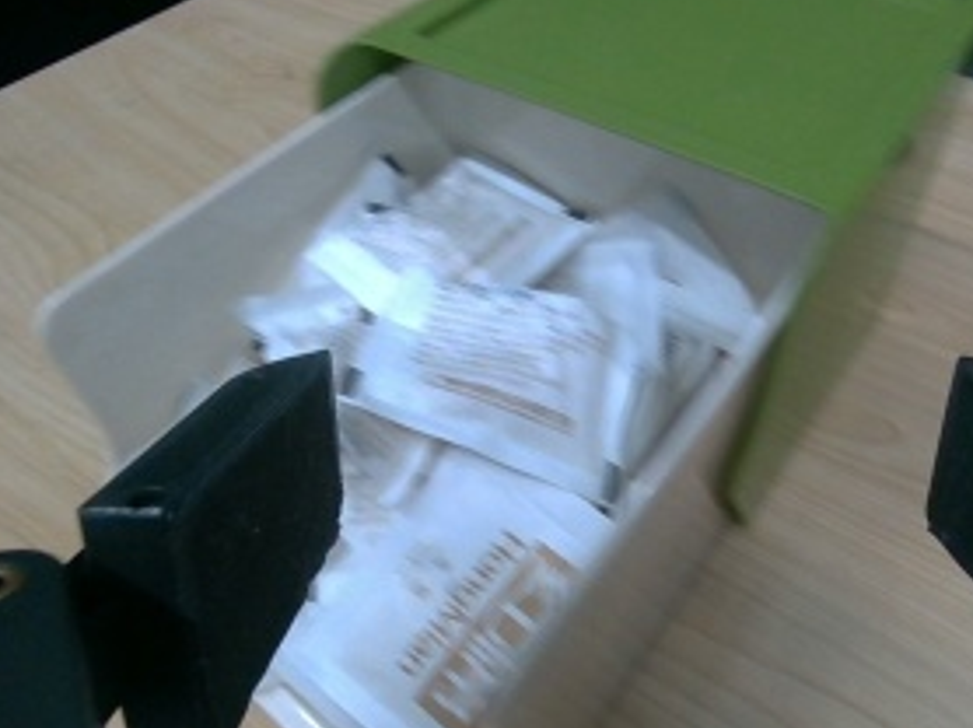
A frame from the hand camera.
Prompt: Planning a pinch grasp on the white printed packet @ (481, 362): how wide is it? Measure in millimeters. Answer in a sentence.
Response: The width of the white printed packet @ (481, 362) is 59 millimeters.

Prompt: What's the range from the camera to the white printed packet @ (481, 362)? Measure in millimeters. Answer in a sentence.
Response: The camera sees the white printed packet @ (481, 362) at a depth of 177 millimeters.

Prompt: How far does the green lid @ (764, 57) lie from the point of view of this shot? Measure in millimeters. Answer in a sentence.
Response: The estimated depth of the green lid @ (764, 57) from the camera is 197 millimeters.

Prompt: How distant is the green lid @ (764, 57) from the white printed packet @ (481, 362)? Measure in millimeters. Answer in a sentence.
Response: The estimated distance from the green lid @ (764, 57) to the white printed packet @ (481, 362) is 109 millimeters.

